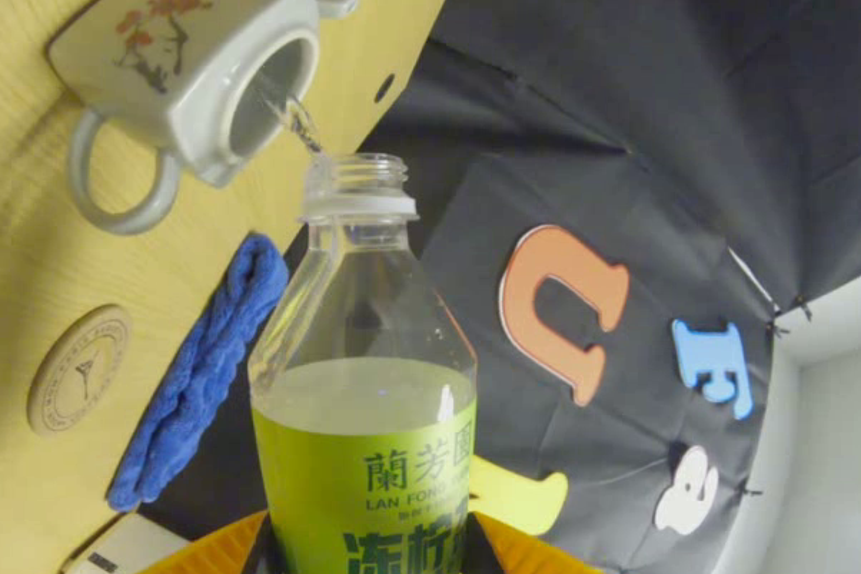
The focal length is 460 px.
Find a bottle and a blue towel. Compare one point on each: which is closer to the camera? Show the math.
Bottle: at (361, 358), depth: about 10.1 cm
Blue towel: at (196, 382), depth: about 44.6 cm
Comparison: 10.1 < 44.6
Closer to the camera: bottle
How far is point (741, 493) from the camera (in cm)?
95.3
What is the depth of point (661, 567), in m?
0.801
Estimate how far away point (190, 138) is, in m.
0.099
